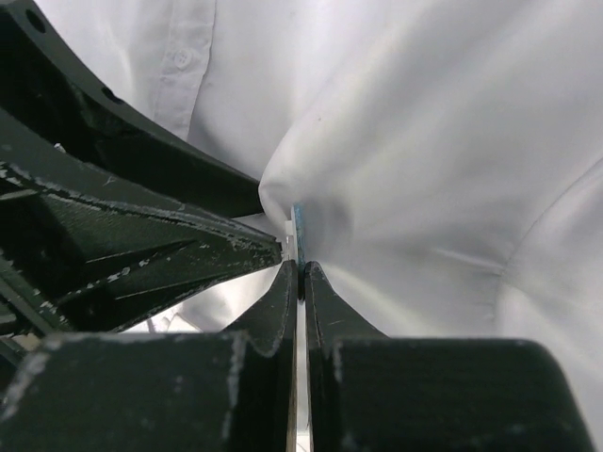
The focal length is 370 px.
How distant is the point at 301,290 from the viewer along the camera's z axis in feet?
0.404

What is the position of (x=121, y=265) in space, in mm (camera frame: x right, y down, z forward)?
(-65, 13, 128)

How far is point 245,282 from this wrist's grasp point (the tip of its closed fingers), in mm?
47

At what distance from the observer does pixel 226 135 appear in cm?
18.7

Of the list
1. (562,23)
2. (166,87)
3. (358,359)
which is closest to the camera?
(358,359)

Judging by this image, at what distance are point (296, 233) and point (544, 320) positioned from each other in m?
0.092

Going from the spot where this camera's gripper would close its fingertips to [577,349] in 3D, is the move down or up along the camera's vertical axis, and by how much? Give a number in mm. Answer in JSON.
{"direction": "down", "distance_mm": 21}

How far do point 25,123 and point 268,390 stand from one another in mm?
143

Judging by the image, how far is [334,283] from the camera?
151 millimetres

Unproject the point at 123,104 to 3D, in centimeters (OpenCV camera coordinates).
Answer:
(-7.4, -5.0, 14.8)

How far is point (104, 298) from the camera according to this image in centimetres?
13.8

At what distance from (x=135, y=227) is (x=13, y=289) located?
39mm

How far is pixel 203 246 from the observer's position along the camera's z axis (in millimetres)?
134

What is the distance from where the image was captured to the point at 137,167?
0.505ft

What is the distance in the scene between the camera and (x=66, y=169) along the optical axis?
10.6 centimetres

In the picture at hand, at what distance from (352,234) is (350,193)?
16 millimetres

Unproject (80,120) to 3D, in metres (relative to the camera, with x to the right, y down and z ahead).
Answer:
(-0.085, -0.041, 0.138)

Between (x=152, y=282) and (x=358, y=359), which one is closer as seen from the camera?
(x=358, y=359)

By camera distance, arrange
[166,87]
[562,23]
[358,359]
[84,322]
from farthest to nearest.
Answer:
[166,87] → [84,322] → [562,23] → [358,359]

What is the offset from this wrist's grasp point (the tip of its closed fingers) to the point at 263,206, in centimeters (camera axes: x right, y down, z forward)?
(-1.8, -2.7, 2.2)

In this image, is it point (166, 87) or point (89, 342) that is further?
point (166, 87)

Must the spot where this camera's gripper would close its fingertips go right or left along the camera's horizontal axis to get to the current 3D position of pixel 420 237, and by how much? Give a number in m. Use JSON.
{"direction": "right", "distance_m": 0.042}

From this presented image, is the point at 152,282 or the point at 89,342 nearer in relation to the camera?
the point at 89,342

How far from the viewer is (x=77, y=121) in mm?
138

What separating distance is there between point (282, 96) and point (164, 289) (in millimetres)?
98

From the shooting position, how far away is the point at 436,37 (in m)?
0.121

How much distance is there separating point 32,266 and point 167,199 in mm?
45
